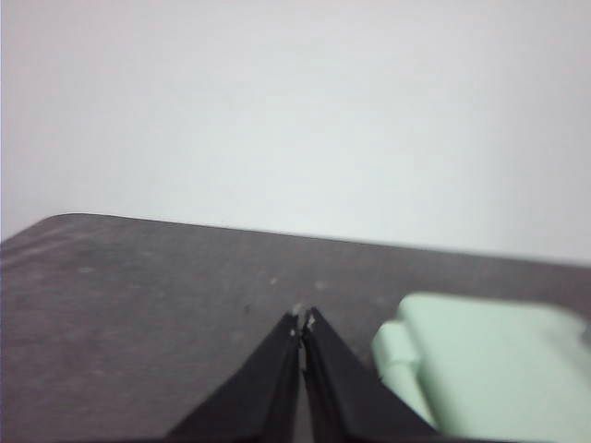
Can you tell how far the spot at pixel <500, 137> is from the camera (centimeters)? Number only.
72.0

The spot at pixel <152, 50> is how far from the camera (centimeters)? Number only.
65.1

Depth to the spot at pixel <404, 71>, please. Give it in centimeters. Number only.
67.8

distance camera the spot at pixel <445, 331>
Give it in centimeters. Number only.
32.0

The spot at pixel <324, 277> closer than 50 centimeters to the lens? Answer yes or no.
No

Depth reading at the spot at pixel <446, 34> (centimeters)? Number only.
66.3

